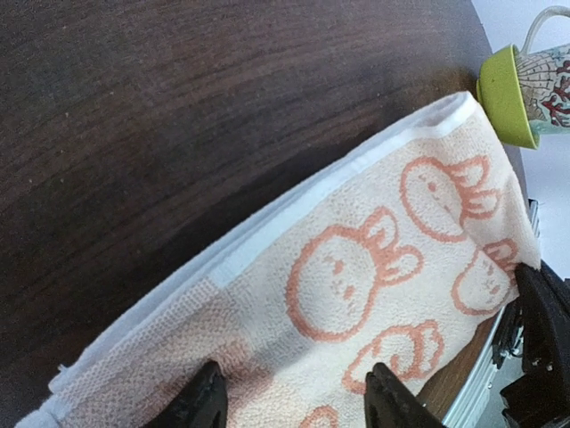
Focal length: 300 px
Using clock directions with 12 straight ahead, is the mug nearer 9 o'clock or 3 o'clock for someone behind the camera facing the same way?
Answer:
3 o'clock
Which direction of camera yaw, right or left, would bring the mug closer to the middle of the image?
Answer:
right
